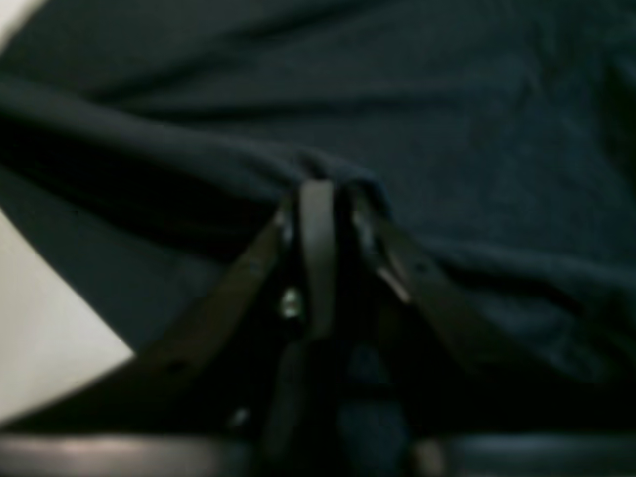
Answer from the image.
**What's the depth to the spot at pixel [261, 273], in cm? Round it.**
8 cm

**how much farther is the spot at pixel [635, 77] compared to the spot at pixel [468, 331]
In cm, please. Round it.**
9 cm

**Is the separation between the spot at pixel [563, 46] and the camera under 30 cm?**
yep

**camera to the spot at pixel [25, 292] distance pls
In cm, please. Round it.**
22 cm

**From this vantage point, how far off is the spot at pixel [511, 232], in cm? Round it.**
14 cm

**how far apart the spot at pixel [511, 232] and the spot at pixel [563, 46]
In cm, please. Round it.**
10 cm

**What's the straight distance from the spot at pixel [468, 331] over to the spot at pixel [389, 39], in cm? Round it.**
20 cm

